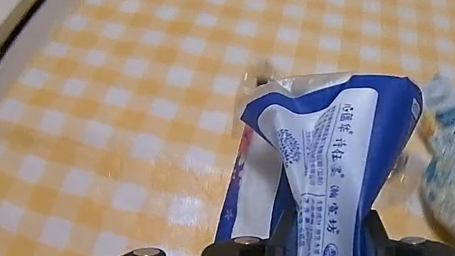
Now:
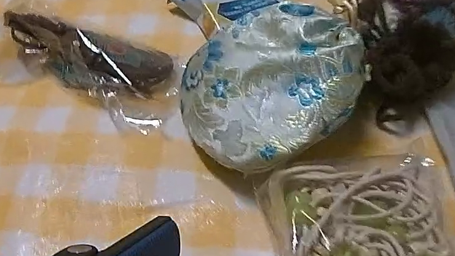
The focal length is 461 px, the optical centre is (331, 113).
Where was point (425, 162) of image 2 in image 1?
out of view
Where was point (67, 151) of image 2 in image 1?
hidden
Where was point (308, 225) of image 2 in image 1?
out of view
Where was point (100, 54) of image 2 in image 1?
hidden
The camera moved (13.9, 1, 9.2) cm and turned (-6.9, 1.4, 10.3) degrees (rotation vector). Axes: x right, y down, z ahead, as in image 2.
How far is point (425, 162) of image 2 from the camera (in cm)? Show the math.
In image 1: out of view, so can't triangulate
Depth by eye ≈ 22.9 cm
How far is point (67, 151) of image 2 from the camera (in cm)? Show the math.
In image 1: hidden, so can't triangulate
Depth by eye ≈ 21.2 cm
